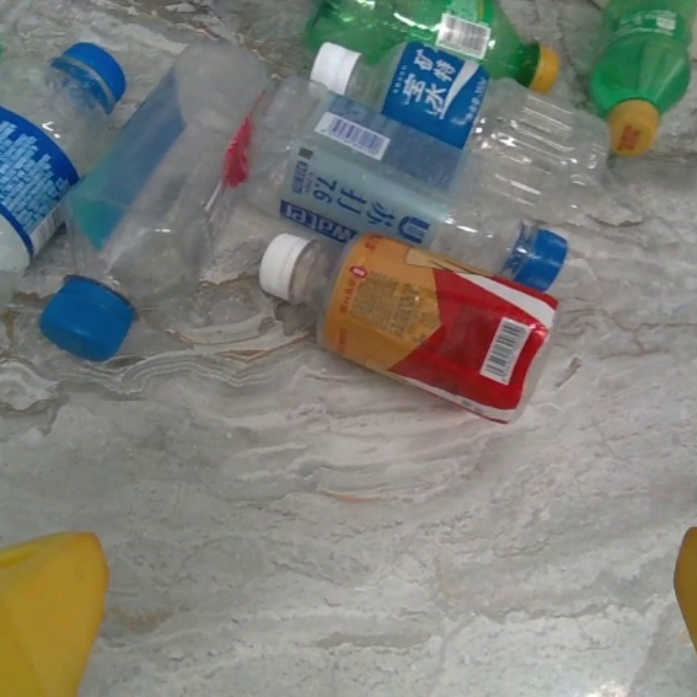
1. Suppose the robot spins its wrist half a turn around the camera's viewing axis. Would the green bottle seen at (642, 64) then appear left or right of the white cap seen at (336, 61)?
left
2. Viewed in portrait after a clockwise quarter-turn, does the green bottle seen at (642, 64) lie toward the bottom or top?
bottom
